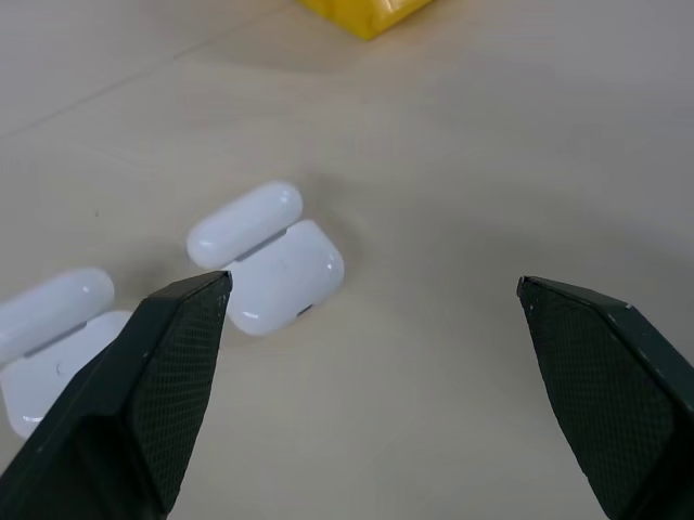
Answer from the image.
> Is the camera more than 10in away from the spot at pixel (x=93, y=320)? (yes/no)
No
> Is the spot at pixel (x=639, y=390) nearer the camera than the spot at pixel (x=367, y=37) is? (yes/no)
Yes
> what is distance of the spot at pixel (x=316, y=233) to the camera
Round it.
7in
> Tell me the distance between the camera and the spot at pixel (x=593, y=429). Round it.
3in
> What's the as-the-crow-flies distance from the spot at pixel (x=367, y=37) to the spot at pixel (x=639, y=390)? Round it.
10in
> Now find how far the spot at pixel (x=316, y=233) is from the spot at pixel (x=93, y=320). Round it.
4in
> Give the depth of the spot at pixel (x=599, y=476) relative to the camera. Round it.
3in
